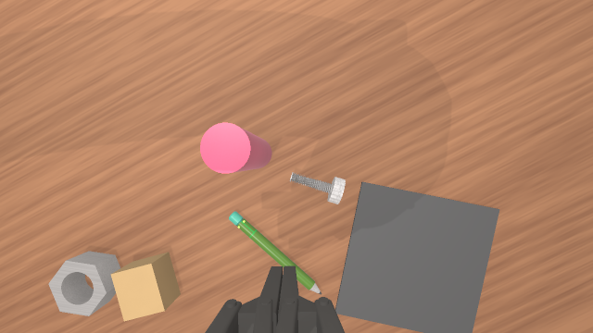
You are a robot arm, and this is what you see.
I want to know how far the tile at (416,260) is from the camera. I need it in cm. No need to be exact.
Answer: approximately 20 centimetres
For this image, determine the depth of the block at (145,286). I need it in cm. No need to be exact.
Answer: approximately 18 centimetres
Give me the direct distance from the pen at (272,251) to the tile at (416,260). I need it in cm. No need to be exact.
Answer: approximately 11 centimetres
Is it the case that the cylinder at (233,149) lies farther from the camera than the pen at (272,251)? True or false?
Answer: false
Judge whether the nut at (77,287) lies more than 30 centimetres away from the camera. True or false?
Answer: false
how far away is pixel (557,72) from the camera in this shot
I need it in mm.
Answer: approximately 193 millimetres
